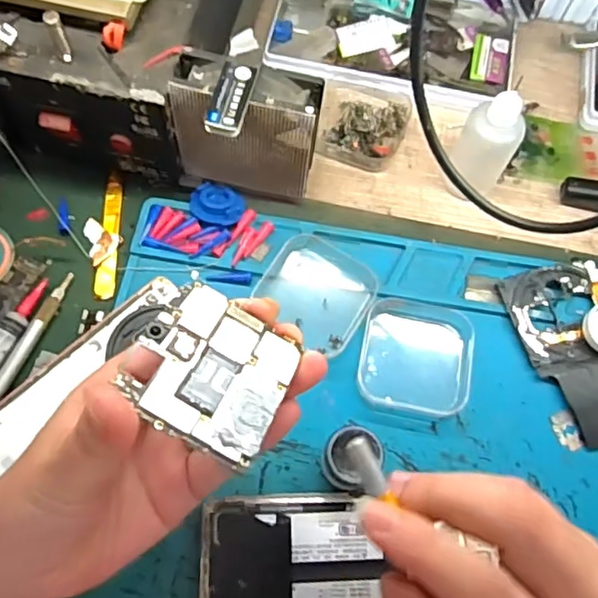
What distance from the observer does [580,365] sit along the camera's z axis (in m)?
0.350

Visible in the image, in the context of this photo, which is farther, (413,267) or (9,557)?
(413,267)

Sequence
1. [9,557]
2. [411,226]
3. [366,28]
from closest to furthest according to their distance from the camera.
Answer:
[9,557]
[411,226]
[366,28]

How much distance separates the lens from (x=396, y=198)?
0.401m

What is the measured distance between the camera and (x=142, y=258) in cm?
37.1

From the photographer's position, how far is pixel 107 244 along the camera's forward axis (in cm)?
37.5

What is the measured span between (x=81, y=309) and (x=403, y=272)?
0.197m

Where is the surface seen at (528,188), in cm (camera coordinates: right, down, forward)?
(15.6, -7.5, 40.7)

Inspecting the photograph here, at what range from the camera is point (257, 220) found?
37.6 centimetres

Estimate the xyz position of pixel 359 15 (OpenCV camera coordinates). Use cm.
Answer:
(4.6, -21.5, 45.4)

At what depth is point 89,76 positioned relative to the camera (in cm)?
31.6

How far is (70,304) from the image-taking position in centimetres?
35.9

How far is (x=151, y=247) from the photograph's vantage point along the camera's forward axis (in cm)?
37.2

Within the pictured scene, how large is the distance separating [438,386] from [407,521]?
0.160 metres

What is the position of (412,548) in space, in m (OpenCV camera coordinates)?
(0.037, 0.081, 0.194)

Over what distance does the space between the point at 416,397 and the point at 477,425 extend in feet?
0.124

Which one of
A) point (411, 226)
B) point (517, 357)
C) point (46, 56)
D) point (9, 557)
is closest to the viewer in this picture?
point (9, 557)

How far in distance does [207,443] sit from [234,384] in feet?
0.086

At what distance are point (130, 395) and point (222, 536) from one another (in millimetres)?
135

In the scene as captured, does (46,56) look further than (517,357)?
No

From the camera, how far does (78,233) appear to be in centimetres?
37.5

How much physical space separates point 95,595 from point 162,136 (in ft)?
0.811

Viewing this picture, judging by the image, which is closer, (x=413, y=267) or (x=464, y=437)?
(x=464, y=437)
